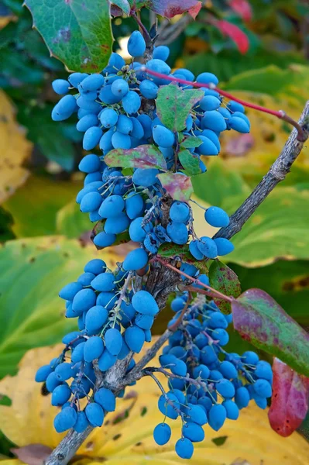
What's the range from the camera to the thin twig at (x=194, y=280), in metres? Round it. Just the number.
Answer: 0.29
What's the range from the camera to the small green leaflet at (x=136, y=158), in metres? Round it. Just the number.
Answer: 0.27
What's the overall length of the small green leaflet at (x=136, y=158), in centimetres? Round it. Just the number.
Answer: 2
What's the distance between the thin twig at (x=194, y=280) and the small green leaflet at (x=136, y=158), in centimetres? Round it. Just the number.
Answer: 5
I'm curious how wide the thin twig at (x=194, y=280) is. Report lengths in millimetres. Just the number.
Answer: 2
